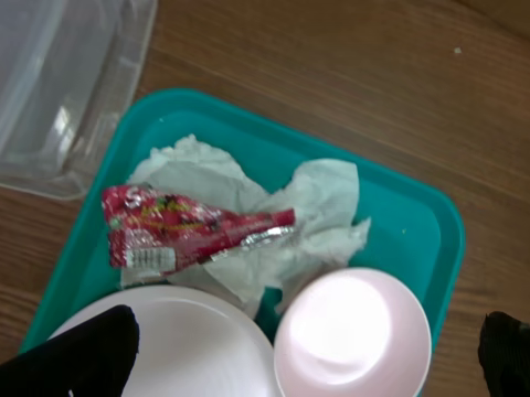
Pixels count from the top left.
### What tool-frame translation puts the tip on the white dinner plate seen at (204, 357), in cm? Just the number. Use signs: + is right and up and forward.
-8.3, -16.3, 12.6

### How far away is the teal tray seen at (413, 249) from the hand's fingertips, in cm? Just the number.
24.8

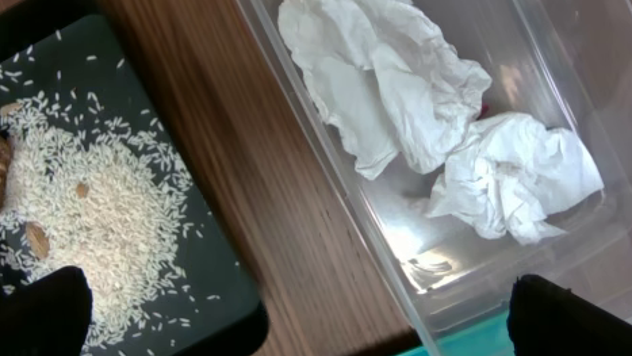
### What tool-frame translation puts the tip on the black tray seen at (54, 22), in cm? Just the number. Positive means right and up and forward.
-17.4, 1.0, 23.9

